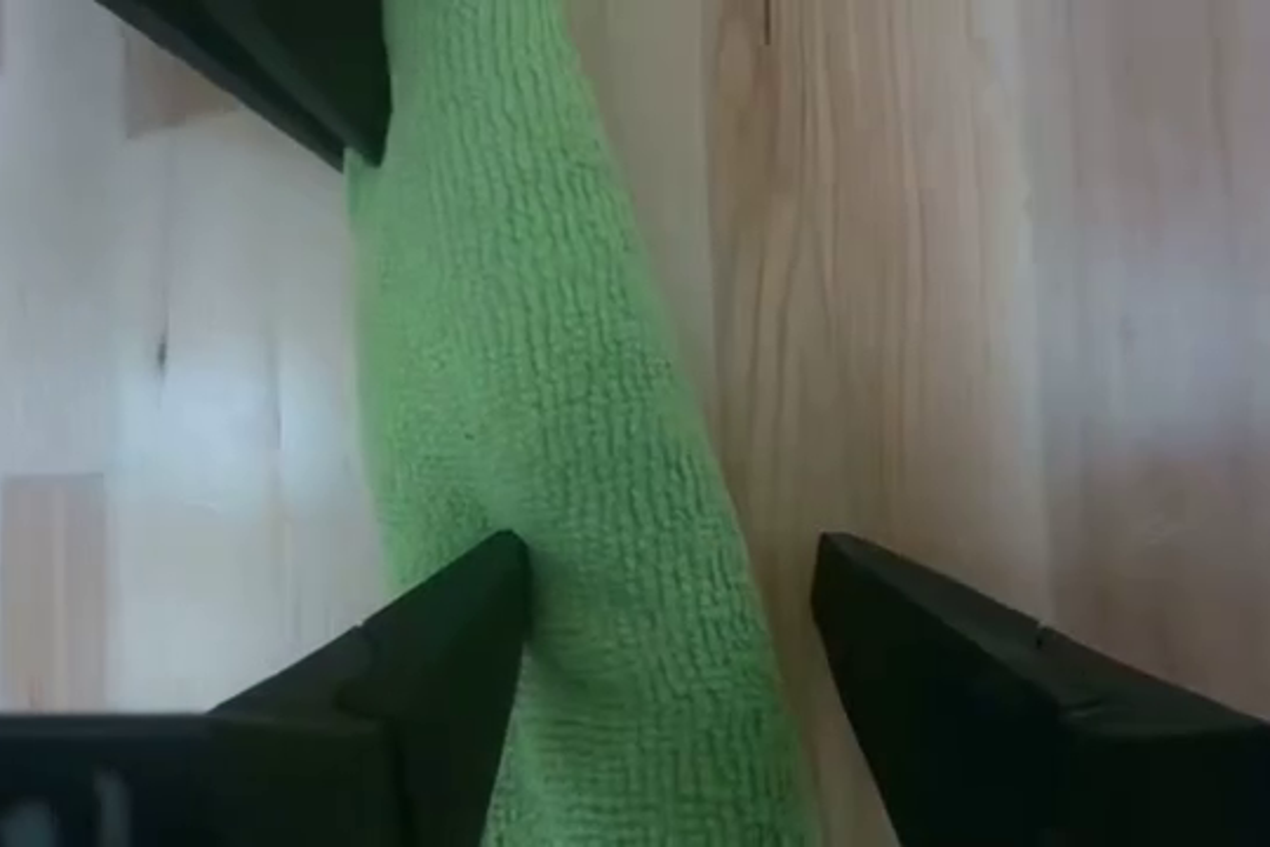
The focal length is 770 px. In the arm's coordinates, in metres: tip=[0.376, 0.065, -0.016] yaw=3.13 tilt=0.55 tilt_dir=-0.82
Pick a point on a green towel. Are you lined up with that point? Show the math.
Green towel: pixel (535, 427)
Where the gripper would land: (679, 556)
Gap right in the picture ≈ -0.018 m
Gap up in the picture ≈ 0.018 m
Picture right, in the arm's axes = (cos(yaw), sin(yaw)) = (cos(3.13), sin(3.13)) = (-1.000, 0.012)
Picture up, in the arm's axes = (-sin(yaw), cos(yaw)) = (-0.012, -1.000)
Move = gap right × picture right + gap up × picture up = -0.018 × (-1.000, 0.012) + 0.018 × (-0.012, -1.000) = (0.018, -0.018) m
New position = tip + move = (0.376, 0.065) + (0.018, -0.018) = (0.394, 0.047) m
Length of the move = √(0.018² + (-0.018)²) = 0.025 m
Lined up (within 0.02 m)? 0.025 ≥ 0.02, so no
